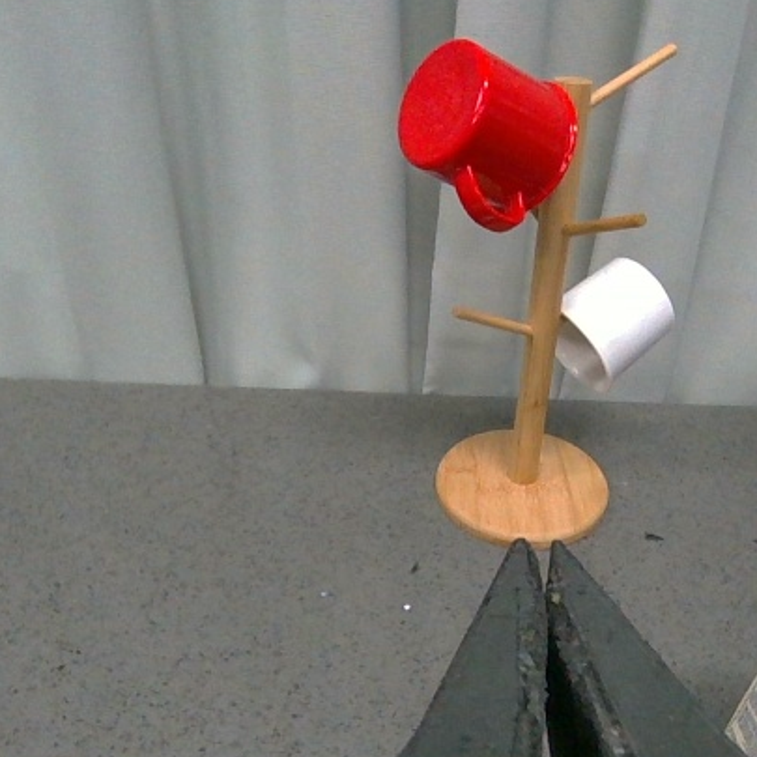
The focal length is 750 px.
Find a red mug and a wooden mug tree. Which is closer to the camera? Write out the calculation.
Red mug: pixel (486, 128), depth ≈ 36.3 cm
Wooden mug tree: pixel (522, 475), depth ≈ 56.0 cm
Depths: 36.3 < 56.0
Closer: red mug
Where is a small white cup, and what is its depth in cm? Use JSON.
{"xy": [615, 318], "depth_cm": 49.0}
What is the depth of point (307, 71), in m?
0.53
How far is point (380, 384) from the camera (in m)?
0.68
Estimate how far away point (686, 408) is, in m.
0.70
